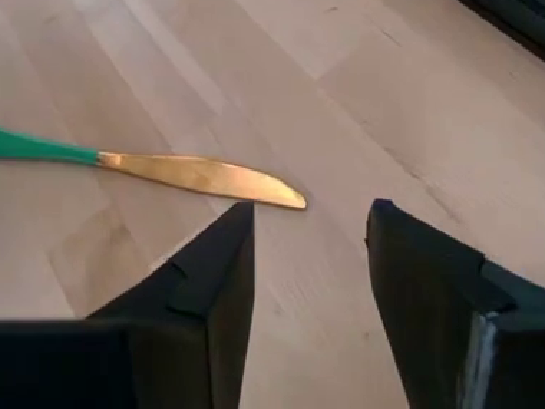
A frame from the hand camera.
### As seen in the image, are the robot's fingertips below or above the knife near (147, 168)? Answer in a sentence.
The robot's fingertips appear below the knife near (147, 168) in the image.

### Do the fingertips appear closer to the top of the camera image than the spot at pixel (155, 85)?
No.

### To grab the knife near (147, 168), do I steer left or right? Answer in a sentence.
Relative to the gripper, the knife near (147, 168) is on the left.

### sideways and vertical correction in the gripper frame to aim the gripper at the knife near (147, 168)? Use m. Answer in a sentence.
The in-plane displacement from the gripper axis to the knife near (147, 168) amounts to 0.082 m left and 0.052 m down.

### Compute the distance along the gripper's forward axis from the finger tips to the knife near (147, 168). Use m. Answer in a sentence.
The gripper's remaining advance to be level with the knife near (147, 168) is 0.160 m.

